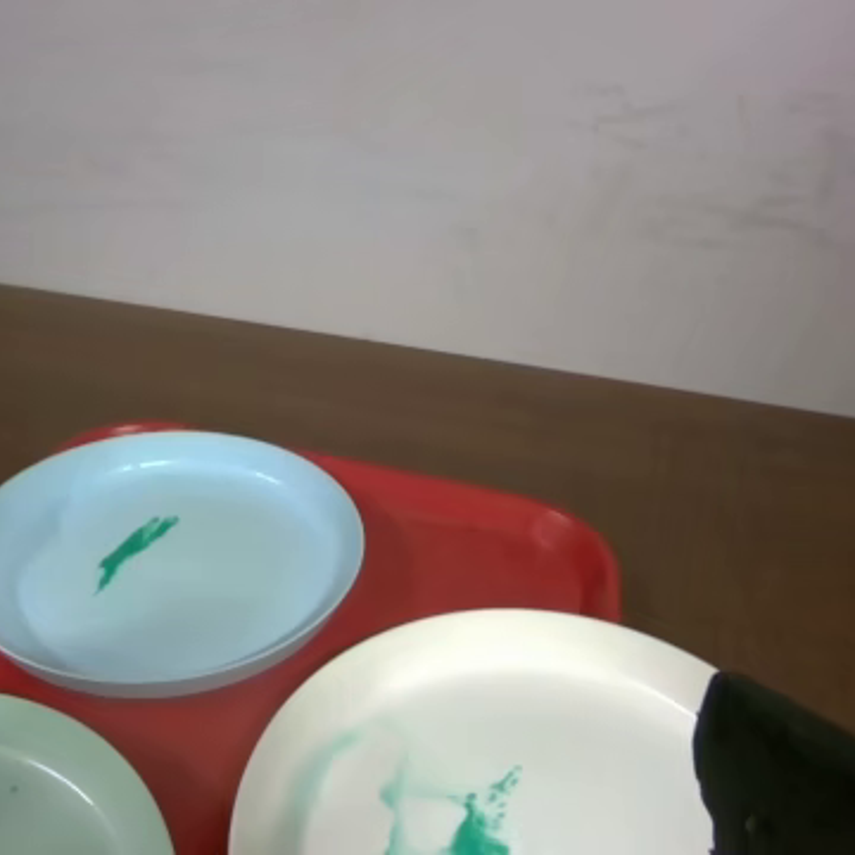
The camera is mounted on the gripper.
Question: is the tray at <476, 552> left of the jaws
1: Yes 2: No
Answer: 2

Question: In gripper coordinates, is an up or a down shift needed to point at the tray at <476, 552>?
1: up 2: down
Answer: 2

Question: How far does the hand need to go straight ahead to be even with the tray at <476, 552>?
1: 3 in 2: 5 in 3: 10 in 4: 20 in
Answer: 3

